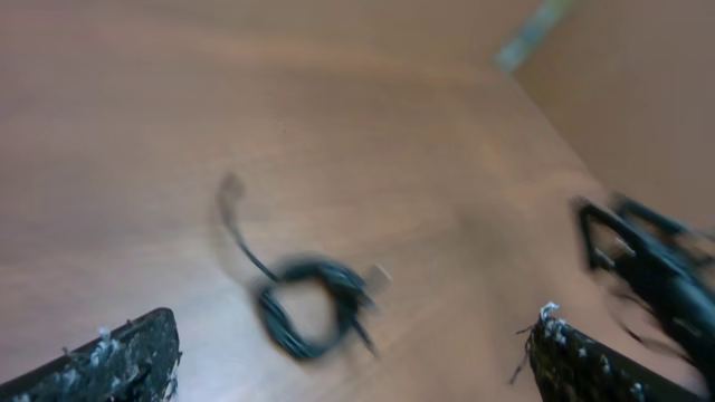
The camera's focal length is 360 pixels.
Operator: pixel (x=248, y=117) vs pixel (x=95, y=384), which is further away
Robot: Pixel (x=248, y=117)
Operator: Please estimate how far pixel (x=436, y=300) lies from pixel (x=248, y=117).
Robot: 35.7 cm
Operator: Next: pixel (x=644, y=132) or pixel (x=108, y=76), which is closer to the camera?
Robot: Pixel (x=108, y=76)
